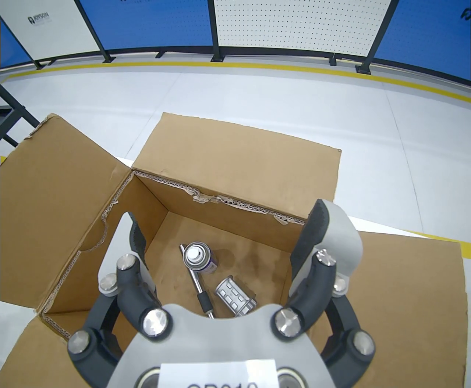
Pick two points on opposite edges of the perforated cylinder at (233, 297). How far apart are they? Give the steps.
Real span ~ 3.4 cm
Opposite edges: (226, 305), (242, 290)
Span in pixels = sqrt((242 - 226)**2 + (305 - 290)**2) = 22 px
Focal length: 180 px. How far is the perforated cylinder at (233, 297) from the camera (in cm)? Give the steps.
Depth = focal length * real span / span in pixels = 180 * 3.4 / 22 = 27.8 cm
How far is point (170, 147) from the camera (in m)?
0.288
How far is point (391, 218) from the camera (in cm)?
95.8
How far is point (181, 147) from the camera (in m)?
0.285
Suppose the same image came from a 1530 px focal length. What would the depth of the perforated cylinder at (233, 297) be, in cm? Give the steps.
Depth = focal length * real span / span in pixels = 1530 * 3.4 / 22 = 236.5 cm
